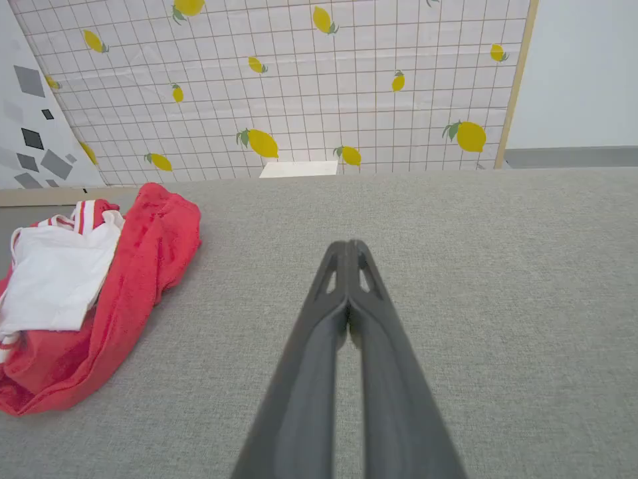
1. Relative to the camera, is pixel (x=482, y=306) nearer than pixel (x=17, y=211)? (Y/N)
Y
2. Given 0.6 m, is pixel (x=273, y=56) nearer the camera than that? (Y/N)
N
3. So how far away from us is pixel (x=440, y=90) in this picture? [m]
About 0.784 m.
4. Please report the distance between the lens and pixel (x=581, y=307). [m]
It's roughly 0.228 m from the lens.
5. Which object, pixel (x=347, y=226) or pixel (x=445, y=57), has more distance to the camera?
Pixel (x=445, y=57) is more distant.
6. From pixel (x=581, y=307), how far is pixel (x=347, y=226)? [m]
The distance is about 0.207 m.
